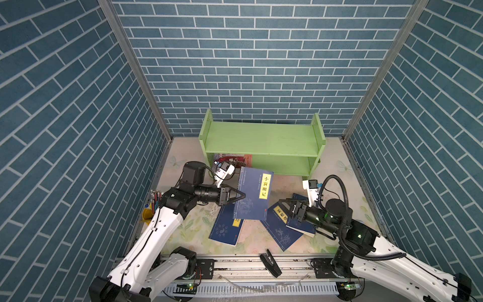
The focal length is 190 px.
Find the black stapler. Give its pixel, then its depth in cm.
(269, 261), 76.0 cm
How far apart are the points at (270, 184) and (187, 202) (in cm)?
30.7
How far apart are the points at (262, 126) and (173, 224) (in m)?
0.590
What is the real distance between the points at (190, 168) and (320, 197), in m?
0.436
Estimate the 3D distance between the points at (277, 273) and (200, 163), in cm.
52.4
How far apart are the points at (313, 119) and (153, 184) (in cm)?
95.3
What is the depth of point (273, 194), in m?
0.969
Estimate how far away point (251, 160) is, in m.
0.955
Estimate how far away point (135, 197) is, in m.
0.919
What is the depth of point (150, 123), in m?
1.073
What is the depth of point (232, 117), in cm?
117.0
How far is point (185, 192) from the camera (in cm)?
56.5
